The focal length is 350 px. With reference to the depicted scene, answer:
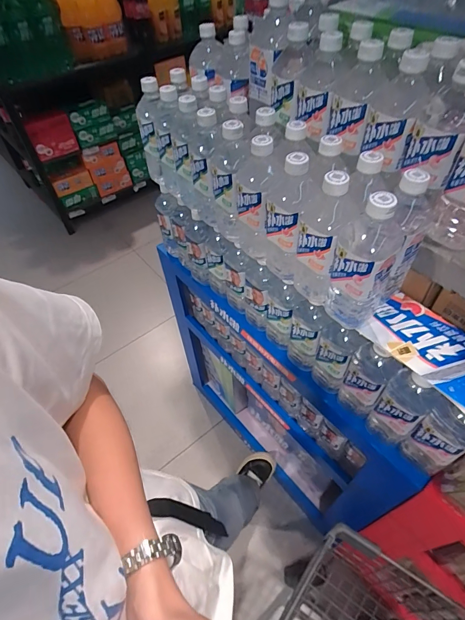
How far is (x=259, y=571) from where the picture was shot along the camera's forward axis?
113.8 centimetres

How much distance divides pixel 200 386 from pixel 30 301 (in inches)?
50.54

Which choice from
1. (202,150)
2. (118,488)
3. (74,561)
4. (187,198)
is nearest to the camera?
(74,561)

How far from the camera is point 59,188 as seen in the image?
2.155 m

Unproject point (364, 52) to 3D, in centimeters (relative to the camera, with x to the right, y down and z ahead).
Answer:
(16.9, -32.9, 45.0)

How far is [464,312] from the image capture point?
522 mm

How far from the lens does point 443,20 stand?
503 mm

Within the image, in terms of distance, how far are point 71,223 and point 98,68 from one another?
90.2 cm

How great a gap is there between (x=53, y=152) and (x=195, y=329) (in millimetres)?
1610

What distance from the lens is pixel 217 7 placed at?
187.3cm

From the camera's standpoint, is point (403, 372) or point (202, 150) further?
point (202, 150)

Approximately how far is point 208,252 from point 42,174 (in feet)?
5.925

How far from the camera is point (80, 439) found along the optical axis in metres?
0.355

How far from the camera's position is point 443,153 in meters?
0.424

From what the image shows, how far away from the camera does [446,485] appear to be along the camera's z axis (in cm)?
52.3

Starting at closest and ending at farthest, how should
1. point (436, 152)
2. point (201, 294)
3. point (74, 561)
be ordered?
point (74, 561) → point (436, 152) → point (201, 294)

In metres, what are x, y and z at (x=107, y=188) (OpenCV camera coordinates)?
(-0.841, -0.822, 2.379)

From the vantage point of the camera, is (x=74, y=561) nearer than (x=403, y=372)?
Yes

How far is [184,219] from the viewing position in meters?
0.827

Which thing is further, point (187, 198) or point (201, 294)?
point (201, 294)

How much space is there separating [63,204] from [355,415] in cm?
222.3

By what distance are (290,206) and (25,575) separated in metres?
0.463

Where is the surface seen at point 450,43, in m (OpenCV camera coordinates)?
(0.270, -0.330, 0.437)
